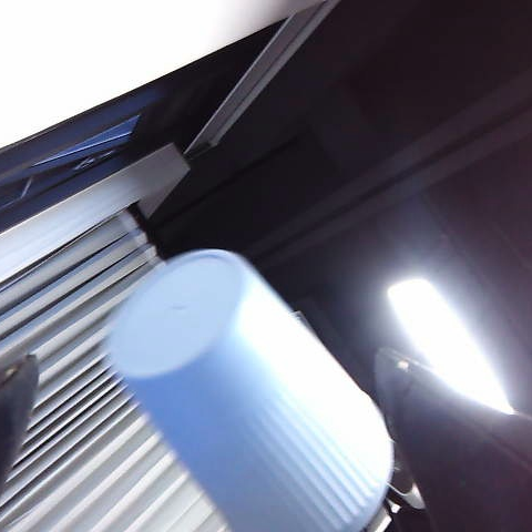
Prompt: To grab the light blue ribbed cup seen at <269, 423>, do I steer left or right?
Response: right

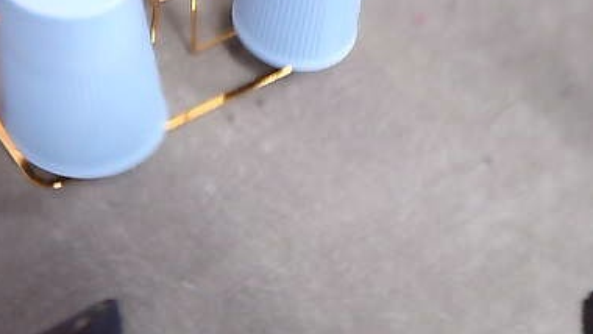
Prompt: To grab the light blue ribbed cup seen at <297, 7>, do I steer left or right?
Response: left

